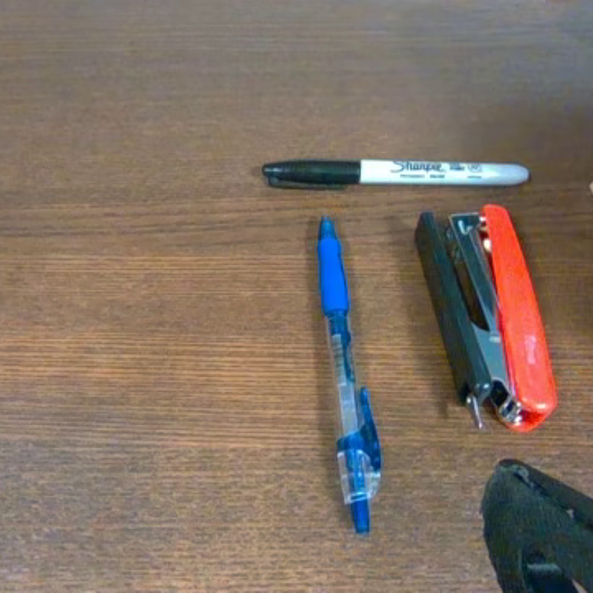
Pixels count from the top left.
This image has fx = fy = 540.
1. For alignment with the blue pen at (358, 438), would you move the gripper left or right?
Relative to the gripper, the blue pen at (358, 438) is on the right.
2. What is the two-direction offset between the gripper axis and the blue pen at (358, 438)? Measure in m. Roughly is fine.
To center the blue pen at (358, 438) on the tool axis, the gripper moves 0.05m to the right and 0.06m down.
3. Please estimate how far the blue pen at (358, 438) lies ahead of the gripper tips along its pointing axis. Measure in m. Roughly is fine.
In the pointing direction, the distance still to close between the jaws and the blue pen at (358, 438) is 0.09m.
